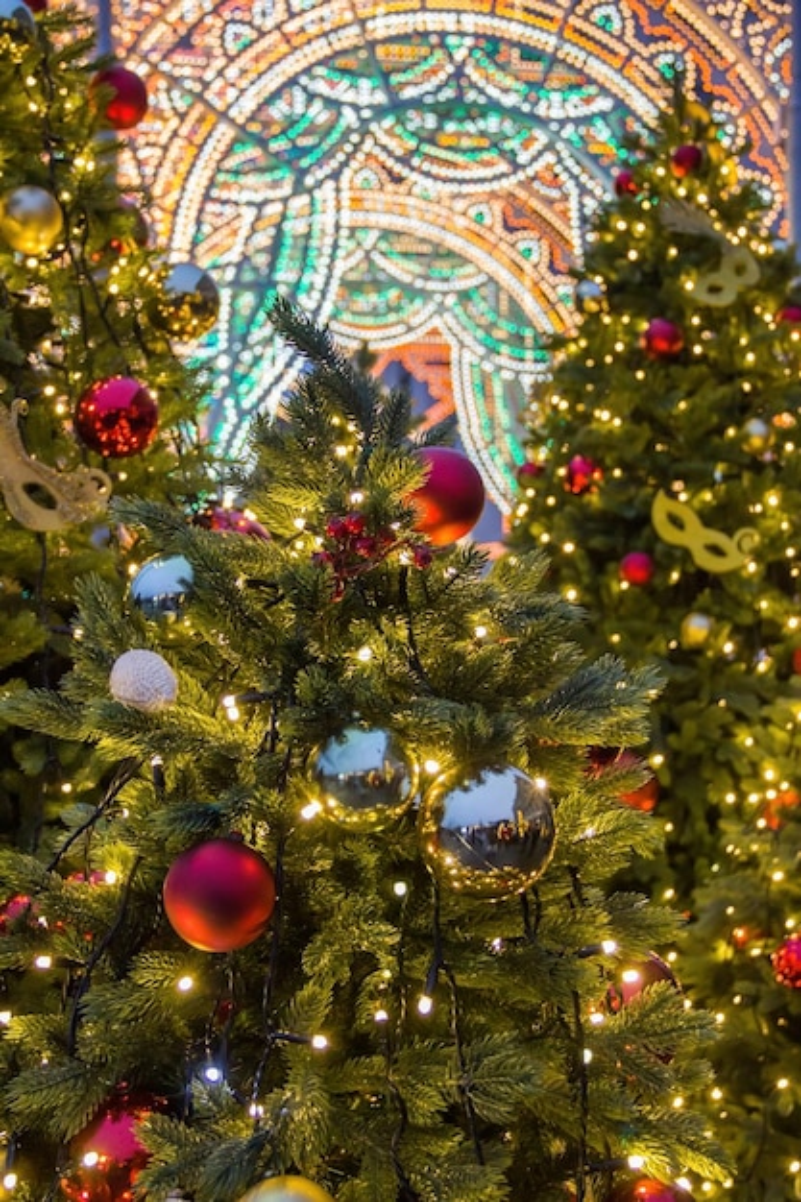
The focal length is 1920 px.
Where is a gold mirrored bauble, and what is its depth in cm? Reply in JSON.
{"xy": [488, 832], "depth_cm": 137.8}
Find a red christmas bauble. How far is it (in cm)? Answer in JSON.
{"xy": [219, 895], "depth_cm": 135.1}
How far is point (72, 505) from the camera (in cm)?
203.1
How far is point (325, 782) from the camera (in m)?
1.39
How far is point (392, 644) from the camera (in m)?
1.49
